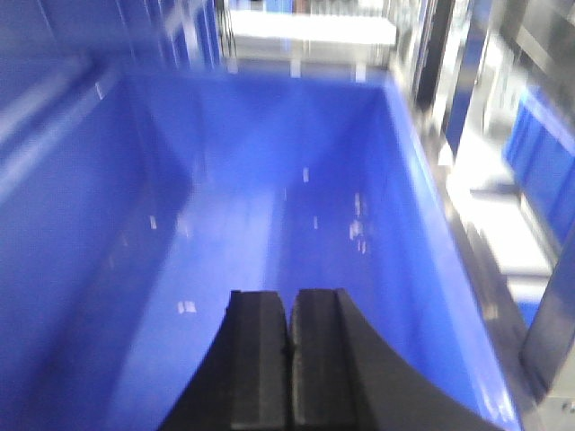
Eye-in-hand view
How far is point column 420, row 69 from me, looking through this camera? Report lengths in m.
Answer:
0.857 m.
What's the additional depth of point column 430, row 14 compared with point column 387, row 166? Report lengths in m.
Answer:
0.337 m.
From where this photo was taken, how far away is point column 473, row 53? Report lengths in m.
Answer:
0.823 m.
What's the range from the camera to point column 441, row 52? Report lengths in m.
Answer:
0.844 m.
